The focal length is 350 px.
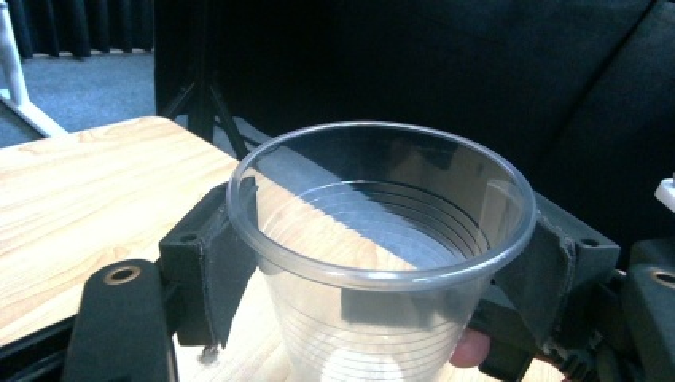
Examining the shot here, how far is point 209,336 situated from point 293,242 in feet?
0.18

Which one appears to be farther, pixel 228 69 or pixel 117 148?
pixel 228 69

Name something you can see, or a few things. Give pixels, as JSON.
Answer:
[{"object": "cup", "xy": [374, 239]}]

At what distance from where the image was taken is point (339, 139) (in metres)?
0.13

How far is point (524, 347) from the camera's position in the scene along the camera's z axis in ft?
0.44

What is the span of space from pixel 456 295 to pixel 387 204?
0.271ft

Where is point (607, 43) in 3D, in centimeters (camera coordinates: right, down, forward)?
(60.4, -33.1, 76.8)

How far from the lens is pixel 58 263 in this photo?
265mm

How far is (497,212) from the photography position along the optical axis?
0.09 metres

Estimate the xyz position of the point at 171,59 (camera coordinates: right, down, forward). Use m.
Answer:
(-0.618, -0.490, 1.277)

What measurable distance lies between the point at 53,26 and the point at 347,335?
2.36 meters

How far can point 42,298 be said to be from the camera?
24.1 centimetres

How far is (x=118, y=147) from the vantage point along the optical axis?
40.0 cm

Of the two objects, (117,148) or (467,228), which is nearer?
(467,228)

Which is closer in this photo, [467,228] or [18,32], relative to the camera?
[467,228]

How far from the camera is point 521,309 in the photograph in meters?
0.09

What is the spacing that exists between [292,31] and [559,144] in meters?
0.91

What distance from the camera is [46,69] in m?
1.70
